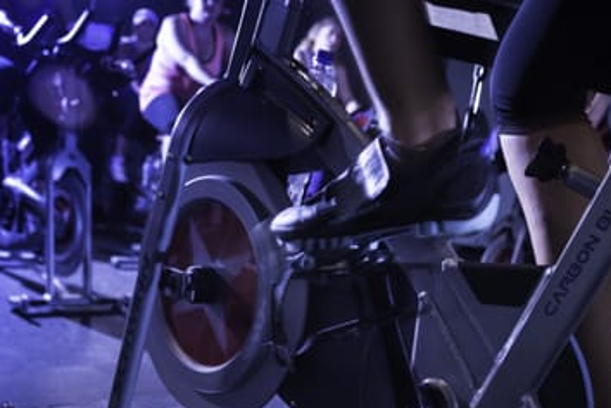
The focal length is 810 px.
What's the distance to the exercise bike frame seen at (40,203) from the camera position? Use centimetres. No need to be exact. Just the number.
354
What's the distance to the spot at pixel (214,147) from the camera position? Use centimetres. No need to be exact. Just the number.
188
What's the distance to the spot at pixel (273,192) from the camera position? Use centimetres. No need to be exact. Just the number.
181
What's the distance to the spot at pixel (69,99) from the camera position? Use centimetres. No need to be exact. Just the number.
326
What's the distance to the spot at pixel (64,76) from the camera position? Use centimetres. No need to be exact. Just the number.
324
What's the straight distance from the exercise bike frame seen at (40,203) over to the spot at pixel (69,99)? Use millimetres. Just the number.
514
